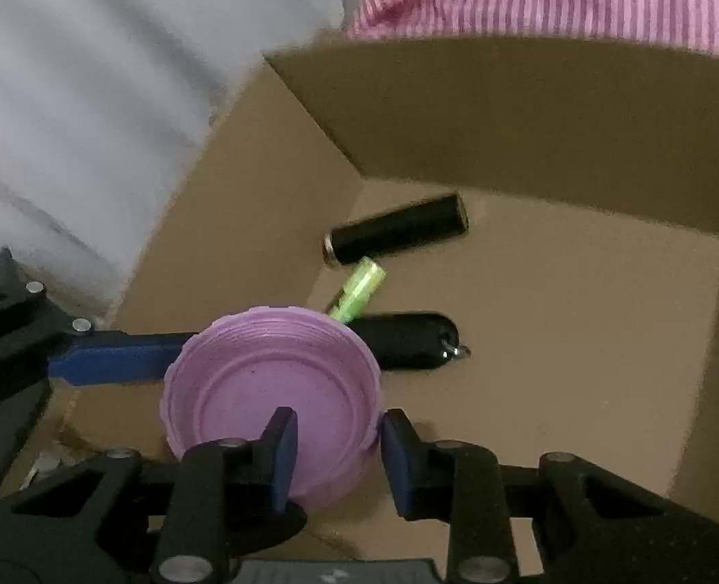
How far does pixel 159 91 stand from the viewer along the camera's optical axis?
3.504ft

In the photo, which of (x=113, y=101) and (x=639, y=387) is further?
(x=113, y=101)

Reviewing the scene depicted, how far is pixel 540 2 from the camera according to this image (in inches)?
12.12

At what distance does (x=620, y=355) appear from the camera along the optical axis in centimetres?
21.3

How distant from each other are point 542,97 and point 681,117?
5.8 cm

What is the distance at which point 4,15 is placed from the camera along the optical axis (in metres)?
0.715

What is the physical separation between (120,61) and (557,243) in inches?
42.21

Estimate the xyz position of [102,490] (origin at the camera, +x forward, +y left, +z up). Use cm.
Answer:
(7.3, 4.3, -3.3)

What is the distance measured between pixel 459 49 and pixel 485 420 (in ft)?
0.544

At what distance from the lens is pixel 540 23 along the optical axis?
1.024ft

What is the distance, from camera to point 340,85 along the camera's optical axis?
236mm

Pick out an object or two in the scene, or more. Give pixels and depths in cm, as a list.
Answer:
- black cylinder (396, 227): 27.2 cm
- green tube (359, 288): 27.6 cm

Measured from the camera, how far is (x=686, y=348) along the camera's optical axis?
198 millimetres

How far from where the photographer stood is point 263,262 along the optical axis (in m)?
0.266

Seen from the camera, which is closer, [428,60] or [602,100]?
[602,100]

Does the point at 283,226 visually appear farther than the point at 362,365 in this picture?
Yes

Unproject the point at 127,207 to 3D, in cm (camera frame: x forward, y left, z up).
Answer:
(109.7, 54.1, 20.1)

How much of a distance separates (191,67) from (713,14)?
3.793 feet
